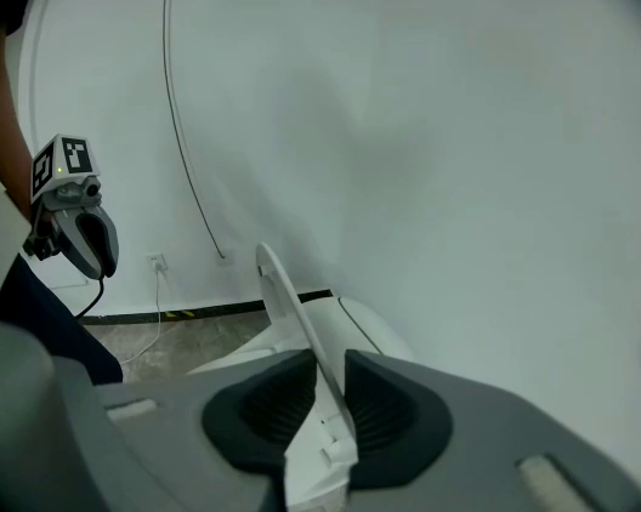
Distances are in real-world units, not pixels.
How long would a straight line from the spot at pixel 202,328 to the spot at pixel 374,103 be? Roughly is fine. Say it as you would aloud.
One thousand four hundred seven millimetres.

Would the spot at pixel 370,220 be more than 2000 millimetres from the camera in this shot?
No.

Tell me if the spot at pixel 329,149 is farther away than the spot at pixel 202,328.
No.

